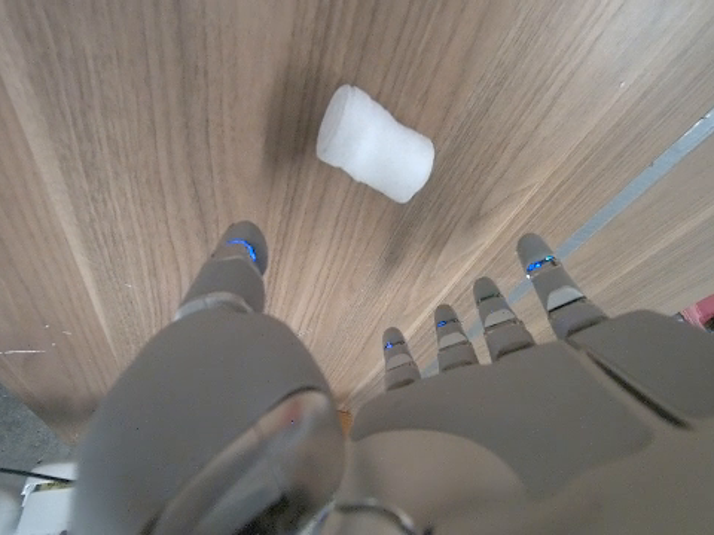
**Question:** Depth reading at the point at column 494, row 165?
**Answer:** 20.5 cm

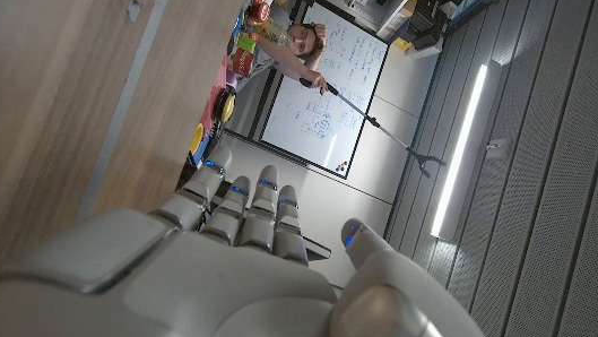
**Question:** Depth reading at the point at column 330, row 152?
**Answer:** 211.1 cm

